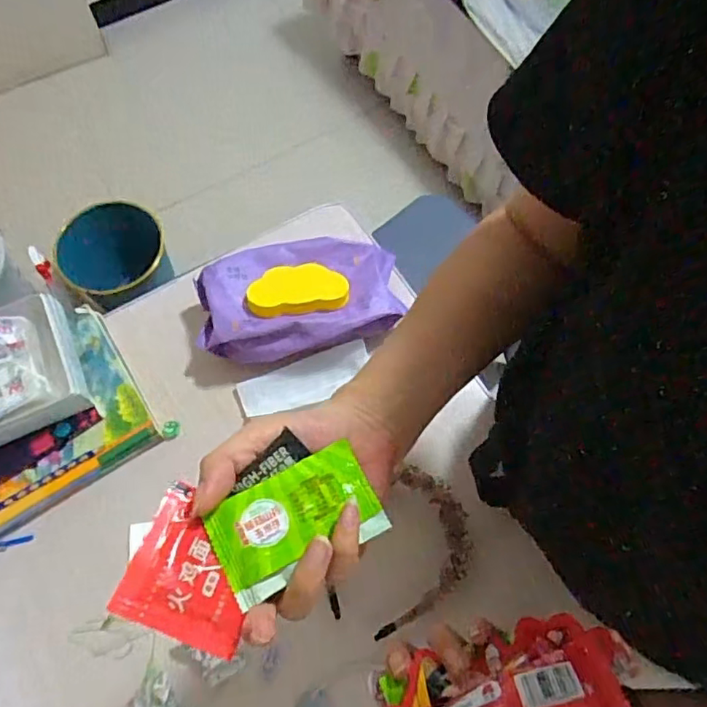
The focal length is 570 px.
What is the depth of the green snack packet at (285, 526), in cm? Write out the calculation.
Endpoints: (216, 556), (362, 469)
True size ≈ 8.8 cm
Size in pixels = sqrt((362 - 216)^2 + (556 - 469)^2) = 170 px
Depth = focal length * true size / size in pixels = 570 * 8.8 / 170 = 29.5 cm
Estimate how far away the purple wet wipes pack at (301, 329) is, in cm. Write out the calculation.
Endpoints: (199, 343), (397, 296)
True size ≈ 23.3 cm
Size in pixels = sqrt((397 - 199)^2 + (343 - 296)^2) = 204 px
Depth = focal length * true size / size in pixels = 570 * 23.3 / 204 = 65.1 cm
